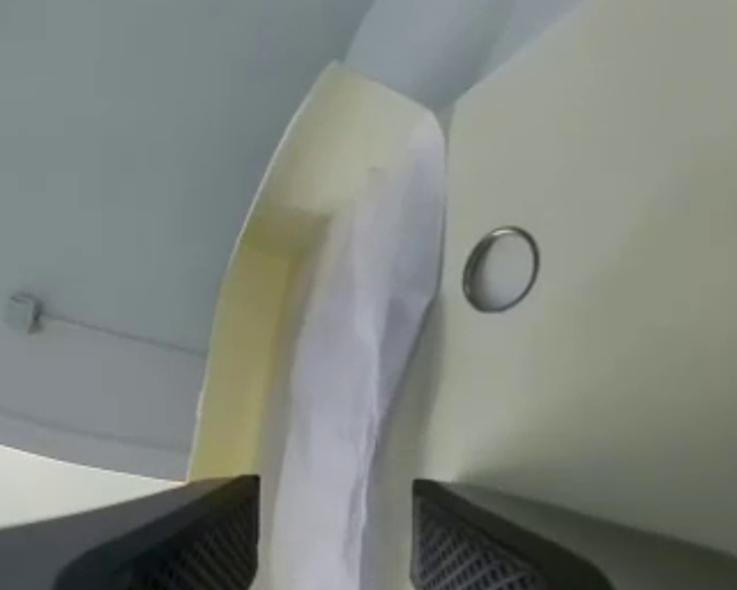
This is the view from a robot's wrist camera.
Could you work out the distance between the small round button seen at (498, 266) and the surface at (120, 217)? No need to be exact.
About 908 millimeters

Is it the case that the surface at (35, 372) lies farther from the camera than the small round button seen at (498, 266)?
Yep

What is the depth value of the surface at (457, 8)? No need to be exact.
About 195 millimeters

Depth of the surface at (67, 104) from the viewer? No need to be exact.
About 625 millimeters

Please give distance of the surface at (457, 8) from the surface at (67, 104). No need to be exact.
About 954 millimeters

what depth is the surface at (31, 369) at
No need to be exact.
About 628 millimeters

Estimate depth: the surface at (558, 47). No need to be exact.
About 111 millimeters

